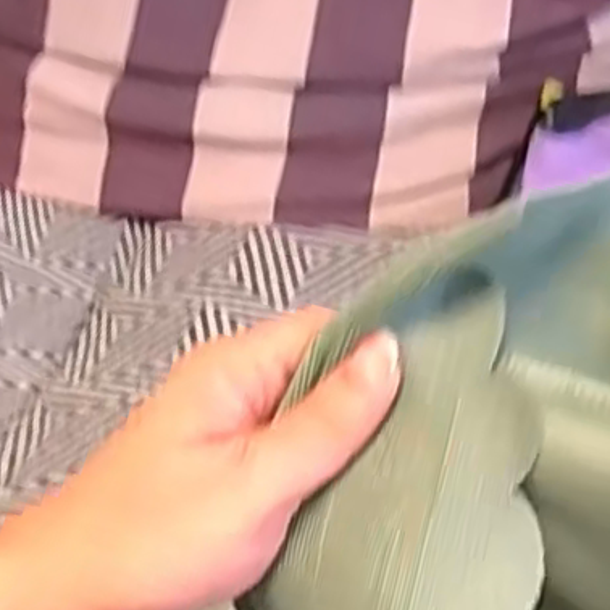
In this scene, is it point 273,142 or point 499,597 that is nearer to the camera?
point 499,597

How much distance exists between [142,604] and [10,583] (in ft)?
0.119

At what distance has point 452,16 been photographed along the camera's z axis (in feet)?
3.019

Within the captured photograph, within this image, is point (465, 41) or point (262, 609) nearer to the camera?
point (262, 609)

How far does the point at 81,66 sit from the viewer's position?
3.218 feet

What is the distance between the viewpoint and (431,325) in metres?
0.301

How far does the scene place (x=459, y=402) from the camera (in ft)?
0.955

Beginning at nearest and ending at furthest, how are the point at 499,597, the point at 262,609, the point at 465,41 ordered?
the point at 499,597, the point at 262,609, the point at 465,41

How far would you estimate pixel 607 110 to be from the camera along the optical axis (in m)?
0.855

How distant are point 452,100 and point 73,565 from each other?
0.732 m

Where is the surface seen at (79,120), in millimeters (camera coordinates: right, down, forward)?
(-215, -176, 993)

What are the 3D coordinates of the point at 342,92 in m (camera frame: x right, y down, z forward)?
(0.035, -0.193, 0.943)

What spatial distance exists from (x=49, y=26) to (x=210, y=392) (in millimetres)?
773

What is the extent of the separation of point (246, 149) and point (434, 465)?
706 mm

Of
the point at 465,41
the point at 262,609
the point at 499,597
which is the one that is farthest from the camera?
the point at 465,41

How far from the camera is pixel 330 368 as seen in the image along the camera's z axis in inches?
11.90

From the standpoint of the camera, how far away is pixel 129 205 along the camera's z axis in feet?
3.289

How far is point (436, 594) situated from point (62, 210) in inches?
31.50

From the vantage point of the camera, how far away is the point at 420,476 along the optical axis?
0.950 feet

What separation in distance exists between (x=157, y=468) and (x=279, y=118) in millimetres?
697

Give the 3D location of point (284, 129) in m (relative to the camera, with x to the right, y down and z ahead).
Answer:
(-0.018, -0.161, 0.954)

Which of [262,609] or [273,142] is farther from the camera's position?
[273,142]

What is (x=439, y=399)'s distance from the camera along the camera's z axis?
29.4cm
